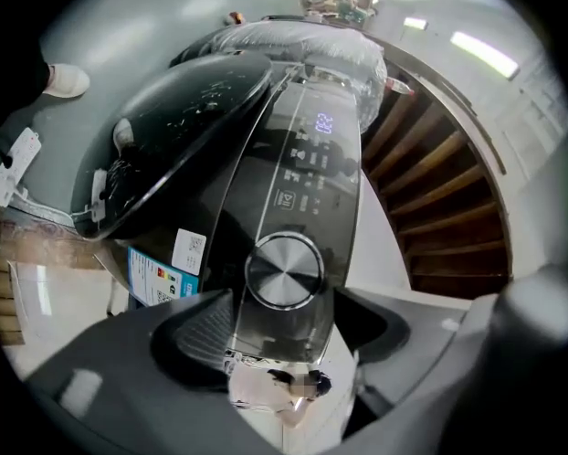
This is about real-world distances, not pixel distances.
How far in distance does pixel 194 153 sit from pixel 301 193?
108mm

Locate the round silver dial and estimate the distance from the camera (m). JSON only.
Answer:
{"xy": [283, 270], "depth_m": 0.106}

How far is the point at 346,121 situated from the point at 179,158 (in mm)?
214

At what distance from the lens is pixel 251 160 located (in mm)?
135

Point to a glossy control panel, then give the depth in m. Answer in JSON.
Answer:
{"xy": [309, 174], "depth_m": 0.136}

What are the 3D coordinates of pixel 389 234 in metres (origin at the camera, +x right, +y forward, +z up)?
(1.391, 1.562, -0.095)

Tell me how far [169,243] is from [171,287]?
46mm

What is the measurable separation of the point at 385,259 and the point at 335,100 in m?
1.96

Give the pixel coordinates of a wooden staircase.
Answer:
(436, 194)

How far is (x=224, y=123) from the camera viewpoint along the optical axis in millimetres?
107

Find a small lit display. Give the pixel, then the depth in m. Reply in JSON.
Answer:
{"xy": [324, 122], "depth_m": 0.152}

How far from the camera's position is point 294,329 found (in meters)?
0.12

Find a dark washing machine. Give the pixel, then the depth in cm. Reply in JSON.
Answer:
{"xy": [264, 220], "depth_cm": 12.7}

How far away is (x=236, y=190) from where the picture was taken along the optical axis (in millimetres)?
129

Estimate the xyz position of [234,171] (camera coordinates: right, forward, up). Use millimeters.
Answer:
(-52, 132, 58)

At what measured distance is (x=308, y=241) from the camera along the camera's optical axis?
0.11 m

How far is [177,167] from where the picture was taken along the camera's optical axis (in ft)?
0.33

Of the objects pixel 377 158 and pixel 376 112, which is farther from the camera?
pixel 377 158

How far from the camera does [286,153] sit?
0.453ft

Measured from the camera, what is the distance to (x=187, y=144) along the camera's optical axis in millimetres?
97

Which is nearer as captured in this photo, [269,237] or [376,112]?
[269,237]

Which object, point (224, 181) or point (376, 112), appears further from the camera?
point (376, 112)
